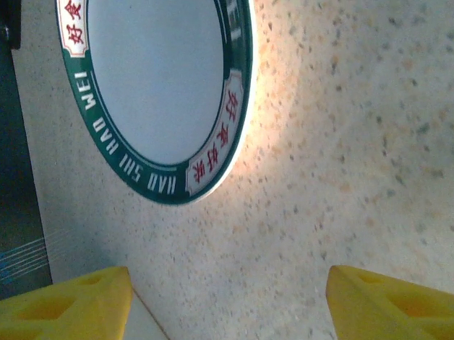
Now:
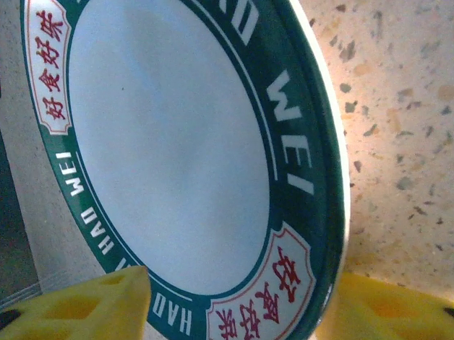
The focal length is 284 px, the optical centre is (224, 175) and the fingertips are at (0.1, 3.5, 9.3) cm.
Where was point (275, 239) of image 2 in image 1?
[227, 86]
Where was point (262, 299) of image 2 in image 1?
[220, 135]
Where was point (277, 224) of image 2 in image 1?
[228, 73]
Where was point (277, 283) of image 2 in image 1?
[228, 117]
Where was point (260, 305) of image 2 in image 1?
[219, 141]
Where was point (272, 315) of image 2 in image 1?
[225, 141]
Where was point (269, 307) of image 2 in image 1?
[223, 137]
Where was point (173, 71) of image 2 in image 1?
out of view
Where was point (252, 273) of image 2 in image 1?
[215, 122]
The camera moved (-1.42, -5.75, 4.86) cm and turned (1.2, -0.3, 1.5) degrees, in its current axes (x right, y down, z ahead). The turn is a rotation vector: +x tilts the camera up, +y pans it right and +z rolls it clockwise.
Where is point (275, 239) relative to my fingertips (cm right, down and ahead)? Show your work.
Match in image 1: (227, 86)
Lens distortion: small
Without the rotation = (227, 86) rotated by (-1.2, 0.3, -1.5) degrees = (226, 92)
Shift in y = 92 − 239 = -147 px
Pixels from centre = 92 − 175 = -83 px
Depth = (focal length × move down − pixels from centre × move ahead) ÷ shift = (284 × (-5.75) − (-83) × 4.86) ÷ (-147) = (-1633 − (-403.38)) ÷ (-147) = -1229.62 ÷ (-147) = 8.4 cm
Right of the camera = (x − centre x) × depth ÷ focal length = (275 − 224) × 8.4 ÷ 284 = 1.5 cm
Down from the camera = (y − centre y) × depth ÷ focal length = (239 − 175) × 8.4 ÷ 284 = 1.9 cm
From the fingertips = (right, down, depth) − fingertips = (1.5, 1.9, 8.4) − (0.1, 3.5, 9.3) = (1.4, -1.6, -0.9) cm
Is that point where the fingertips would close? maybe
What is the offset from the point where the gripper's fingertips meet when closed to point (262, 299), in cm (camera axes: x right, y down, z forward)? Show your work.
Match in image 1: (220, 135)
Lens distortion: small
Without the rotation = (220, 135) rotated by (-1.2, 0.3, -1.5) degrees = (221, 141)
Shift in y = 141 − 299 = -158 px
Pixels from centre = 141 − 175 = -34 px
Depth = (focal length × move down − pixels from centre × move ahead) ÷ shift = (284 × (-5.75) − (-34) × 4.86) ÷ (-158) = (-1633 − (-165.24)) ÷ (-158) = -1467.76 ÷ (-158) = 9.3 cm
Right of the camera = (x − centre x) × depth ÷ focal length = (262 − 224) × 9.3 ÷ 284 = 1.2 cm
Down from the camera = (y − centre y) × depth ÷ focal length = (299 − 175) × 9.3 ÷ 284 = 4.1 cm
From the fingertips = (right, down, depth) − fingertips = (1.2, 4.1, 9.3) − (0.1, 3.5, 9.3) = (1.1, 0.6, 0.0) cm
Is that point where the fingertips would close? yes
